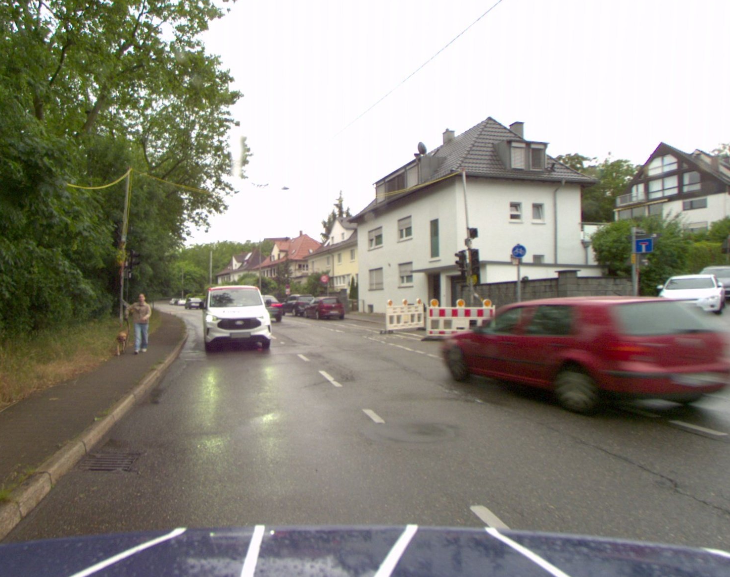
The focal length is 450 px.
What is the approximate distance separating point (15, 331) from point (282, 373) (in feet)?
19.2

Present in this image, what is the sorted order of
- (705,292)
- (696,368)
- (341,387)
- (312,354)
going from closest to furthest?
(696,368)
(341,387)
(312,354)
(705,292)

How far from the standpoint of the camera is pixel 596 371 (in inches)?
232

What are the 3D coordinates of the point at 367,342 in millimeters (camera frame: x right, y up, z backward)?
(-79, -1790, -15142)

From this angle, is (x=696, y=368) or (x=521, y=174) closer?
(x=696, y=368)

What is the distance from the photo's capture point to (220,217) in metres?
26.6

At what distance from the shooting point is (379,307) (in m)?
33.8

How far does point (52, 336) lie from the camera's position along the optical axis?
8.67 m

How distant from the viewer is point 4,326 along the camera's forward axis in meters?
8.79

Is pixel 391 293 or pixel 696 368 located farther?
pixel 391 293

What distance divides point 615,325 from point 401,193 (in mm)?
25139

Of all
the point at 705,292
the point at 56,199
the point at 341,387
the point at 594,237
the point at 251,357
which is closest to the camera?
the point at 56,199

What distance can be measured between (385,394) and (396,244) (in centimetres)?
2413

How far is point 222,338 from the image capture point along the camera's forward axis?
39.7 feet

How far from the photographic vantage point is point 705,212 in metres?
58.3

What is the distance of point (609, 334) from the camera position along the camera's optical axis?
20.5 feet

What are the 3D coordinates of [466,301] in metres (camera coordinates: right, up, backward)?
(4.10, -0.62, -21.39)

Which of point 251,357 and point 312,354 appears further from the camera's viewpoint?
point 312,354

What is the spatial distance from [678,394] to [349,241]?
4694 cm

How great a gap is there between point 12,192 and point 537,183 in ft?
88.0

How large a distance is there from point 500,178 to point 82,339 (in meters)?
22.5

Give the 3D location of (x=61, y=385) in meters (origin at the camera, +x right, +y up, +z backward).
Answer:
(-5.22, -1.66, -6.75)

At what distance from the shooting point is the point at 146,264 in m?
19.4
